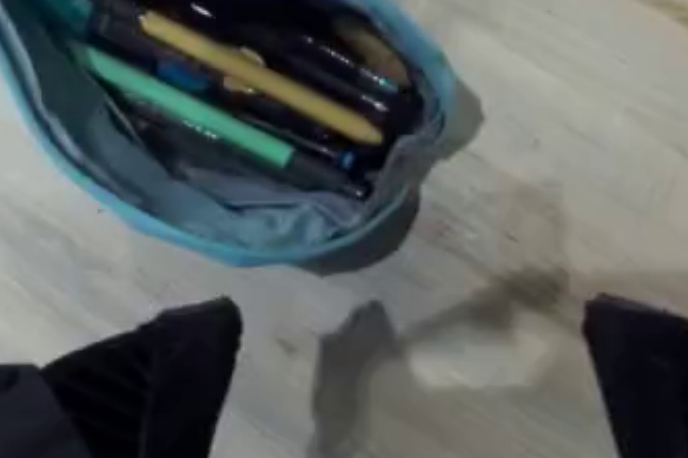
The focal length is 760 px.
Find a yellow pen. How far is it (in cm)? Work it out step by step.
Position in the image: (253, 79)
Edge pixels: (147, 14), (375, 140)
Size in the image = √((375 - 147)² + (140 - 14)²) = 260 px
Actual size ≈ 11.3 cm
Distance from the camera = focal length · actual size / size in the image = 760 · 11.3 / 260 = 33.0 cm
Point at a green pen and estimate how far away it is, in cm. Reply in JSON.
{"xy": [183, 106], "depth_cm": 31.4}
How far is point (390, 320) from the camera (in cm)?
33.8
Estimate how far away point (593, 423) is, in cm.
32.6
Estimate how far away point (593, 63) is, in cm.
32.8
